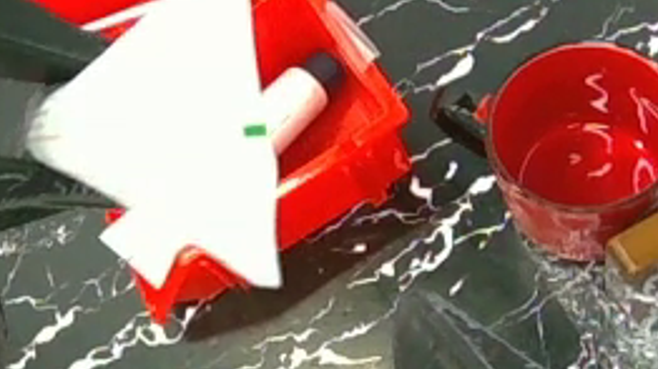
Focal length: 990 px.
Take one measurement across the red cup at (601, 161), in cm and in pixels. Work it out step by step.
Physical size ~ 9.2 cm
Edge pixels: (525, 64), (644, 216)
Apparent size = sqrt((644 - 525)**2 + (216 - 64)**2) = 193 px
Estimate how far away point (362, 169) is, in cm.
52.2
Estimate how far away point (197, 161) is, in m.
0.162
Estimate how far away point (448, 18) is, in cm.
59.9
